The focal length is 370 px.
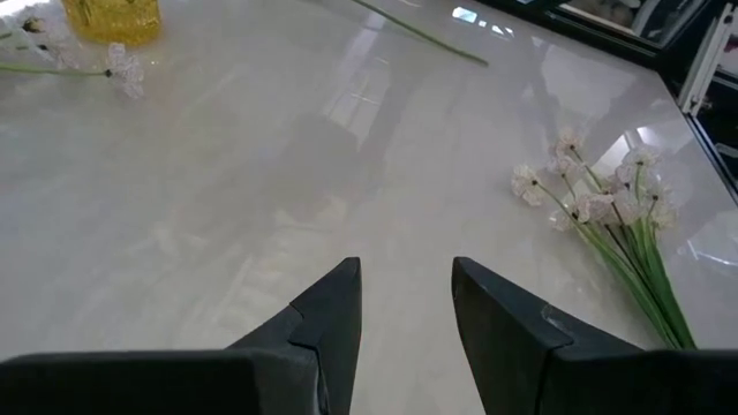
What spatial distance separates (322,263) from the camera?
0.208m

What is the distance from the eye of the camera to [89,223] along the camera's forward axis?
187 mm

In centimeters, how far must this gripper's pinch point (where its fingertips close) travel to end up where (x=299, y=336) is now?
5.2

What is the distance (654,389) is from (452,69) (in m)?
0.403

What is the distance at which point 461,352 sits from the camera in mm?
196

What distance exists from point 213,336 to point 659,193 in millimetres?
340

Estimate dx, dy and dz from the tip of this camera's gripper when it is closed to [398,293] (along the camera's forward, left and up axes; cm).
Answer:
(9.9, -0.4, -2.7)

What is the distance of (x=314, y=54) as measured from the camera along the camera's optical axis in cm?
34.7

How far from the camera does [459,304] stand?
9.9 centimetres

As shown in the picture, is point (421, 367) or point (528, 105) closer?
point (421, 367)

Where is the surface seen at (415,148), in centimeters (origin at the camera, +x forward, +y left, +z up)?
(29.6, -3.4, 5.0)

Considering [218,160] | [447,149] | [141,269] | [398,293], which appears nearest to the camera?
[141,269]

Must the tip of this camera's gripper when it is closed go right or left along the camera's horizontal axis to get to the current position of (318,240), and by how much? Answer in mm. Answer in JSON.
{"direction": "left", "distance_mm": 41}

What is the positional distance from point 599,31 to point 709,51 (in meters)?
0.143

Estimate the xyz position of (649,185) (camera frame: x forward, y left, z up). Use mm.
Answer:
(301, -226, 21)

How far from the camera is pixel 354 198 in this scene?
24.5 centimetres

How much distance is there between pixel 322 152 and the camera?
265mm

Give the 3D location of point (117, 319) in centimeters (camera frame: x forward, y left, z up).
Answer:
(16.2, 11.2, -4.8)

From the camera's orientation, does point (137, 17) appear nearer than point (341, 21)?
Yes

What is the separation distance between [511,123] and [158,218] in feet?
1.017

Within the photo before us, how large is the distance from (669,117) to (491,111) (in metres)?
0.297

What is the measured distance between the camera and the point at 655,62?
22.65 inches

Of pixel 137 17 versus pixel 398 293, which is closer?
pixel 398 293

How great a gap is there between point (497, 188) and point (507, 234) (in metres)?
0.045

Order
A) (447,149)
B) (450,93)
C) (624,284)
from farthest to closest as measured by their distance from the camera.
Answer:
(450,93) > (447,149) > (624,284)

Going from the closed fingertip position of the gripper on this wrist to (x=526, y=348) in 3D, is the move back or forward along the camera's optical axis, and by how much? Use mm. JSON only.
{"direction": "back", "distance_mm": 45}

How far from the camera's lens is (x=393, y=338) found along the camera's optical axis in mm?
191
